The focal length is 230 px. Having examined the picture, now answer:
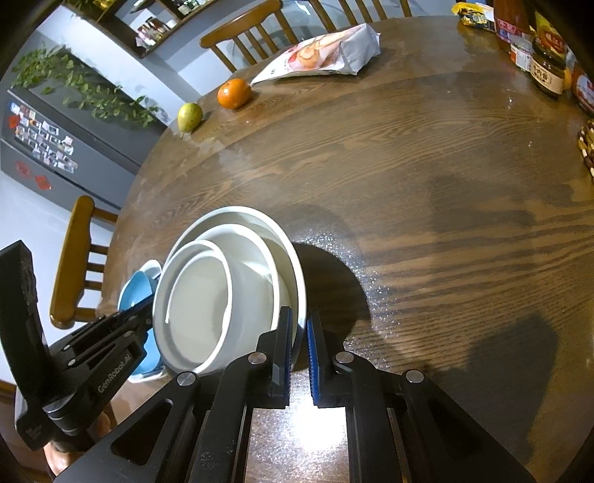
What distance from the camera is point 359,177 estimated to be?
0.181 m

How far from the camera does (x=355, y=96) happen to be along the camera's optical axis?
218 millimetres

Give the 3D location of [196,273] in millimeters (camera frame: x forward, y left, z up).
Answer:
(159, 73, -14)

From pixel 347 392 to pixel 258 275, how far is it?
85 mm

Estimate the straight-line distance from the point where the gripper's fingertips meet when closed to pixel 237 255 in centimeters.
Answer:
5.8

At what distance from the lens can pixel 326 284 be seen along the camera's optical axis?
166mm

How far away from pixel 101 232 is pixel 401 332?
193.6 cm

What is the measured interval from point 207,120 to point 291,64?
0.215 m

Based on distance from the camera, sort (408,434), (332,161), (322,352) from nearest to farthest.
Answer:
(408,434) < (322,352) < (332,161)

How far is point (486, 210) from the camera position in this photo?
12.3 cm

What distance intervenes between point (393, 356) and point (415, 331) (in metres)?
0.021

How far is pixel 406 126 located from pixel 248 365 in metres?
0.228

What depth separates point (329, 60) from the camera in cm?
21.2

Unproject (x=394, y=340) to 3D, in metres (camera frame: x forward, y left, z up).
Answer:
(0.132, -0.064, -0.056)

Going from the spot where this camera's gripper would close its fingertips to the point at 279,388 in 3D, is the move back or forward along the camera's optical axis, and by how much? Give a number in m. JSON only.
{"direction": "back", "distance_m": 0.060}

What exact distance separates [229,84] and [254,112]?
0.255 ft

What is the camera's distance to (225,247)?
0.156 metres

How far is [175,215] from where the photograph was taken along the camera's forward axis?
0.301 metres

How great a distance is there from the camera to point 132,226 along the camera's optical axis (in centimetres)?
39.0

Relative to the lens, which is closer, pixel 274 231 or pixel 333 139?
pixel 274 231

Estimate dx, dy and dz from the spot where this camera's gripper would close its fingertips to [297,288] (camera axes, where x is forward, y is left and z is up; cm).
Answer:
(-0.5, 0.0, 1.8)

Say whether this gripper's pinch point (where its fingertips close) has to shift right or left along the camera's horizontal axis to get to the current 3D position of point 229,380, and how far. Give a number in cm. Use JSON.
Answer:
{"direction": "left", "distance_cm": 2.3}

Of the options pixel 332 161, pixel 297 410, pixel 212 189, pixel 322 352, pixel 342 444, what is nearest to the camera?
pixel 322 352

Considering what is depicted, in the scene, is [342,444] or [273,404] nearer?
[273,404]

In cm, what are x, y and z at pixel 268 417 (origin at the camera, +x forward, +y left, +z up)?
(14.9, 2.1, -13.0)

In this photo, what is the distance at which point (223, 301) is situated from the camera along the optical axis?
166 millimetres
